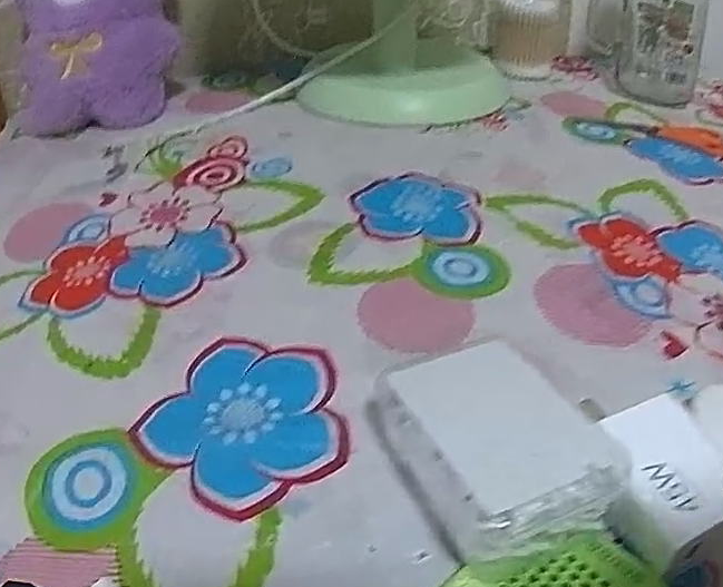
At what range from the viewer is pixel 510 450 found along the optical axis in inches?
7.98

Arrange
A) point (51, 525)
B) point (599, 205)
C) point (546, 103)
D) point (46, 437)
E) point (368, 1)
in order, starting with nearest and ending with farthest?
point (51, 525) < point (46, 437) < point (599, 205) < point (546, 103) < point (368, 1)

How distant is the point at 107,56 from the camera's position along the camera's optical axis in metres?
0.480

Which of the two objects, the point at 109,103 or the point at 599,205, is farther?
the point at 109,103

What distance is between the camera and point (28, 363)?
292mm

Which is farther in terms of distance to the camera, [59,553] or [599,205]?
[599,205]

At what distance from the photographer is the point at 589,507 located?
0.649ft

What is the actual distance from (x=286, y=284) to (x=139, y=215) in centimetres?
12.4

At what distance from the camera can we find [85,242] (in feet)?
1.236

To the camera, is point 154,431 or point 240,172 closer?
point 154,431

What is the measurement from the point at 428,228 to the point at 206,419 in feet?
0.556

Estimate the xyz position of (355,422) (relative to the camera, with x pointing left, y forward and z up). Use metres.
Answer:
(0.002, 0.260, -0.049)

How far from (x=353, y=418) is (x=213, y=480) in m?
0.059

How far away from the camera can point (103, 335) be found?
1.006 ft

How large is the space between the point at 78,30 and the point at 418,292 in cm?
34.6

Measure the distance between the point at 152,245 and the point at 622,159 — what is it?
316 mm

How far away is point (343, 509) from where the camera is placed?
0.227m

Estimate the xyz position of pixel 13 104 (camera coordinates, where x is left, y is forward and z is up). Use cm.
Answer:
(32.4, 57.6, 19.0)

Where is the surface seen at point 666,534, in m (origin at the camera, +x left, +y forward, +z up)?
(-0.096, 0.188, -0.072)

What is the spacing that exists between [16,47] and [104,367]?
0.425 m

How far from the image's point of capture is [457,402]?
223 millimetres

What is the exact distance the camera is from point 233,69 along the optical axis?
0.610 metres

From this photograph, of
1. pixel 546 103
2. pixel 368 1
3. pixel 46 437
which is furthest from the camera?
pixel 368 1
